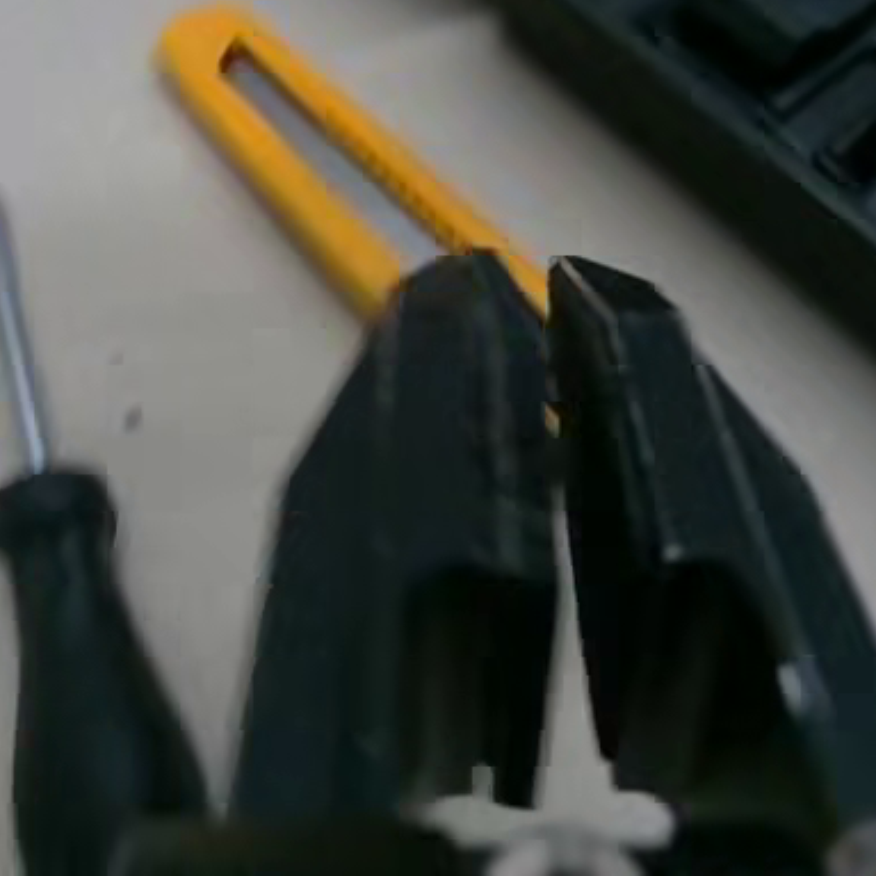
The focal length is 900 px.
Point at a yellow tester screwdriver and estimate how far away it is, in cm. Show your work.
Pixel: (347, 190)
Opposite edges: (295, 238), (389, 135)
Span in pixels = sqrt((389 - 295)**2 + (238 - 135)**2) = 139 px
Real span ~ 3.2 cm
Depth = focal length * real span / span in pixels = 900 * 3.2 / 139 = 20.7 cm
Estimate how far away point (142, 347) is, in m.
0.181
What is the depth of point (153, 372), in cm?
17.8
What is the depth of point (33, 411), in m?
0.172
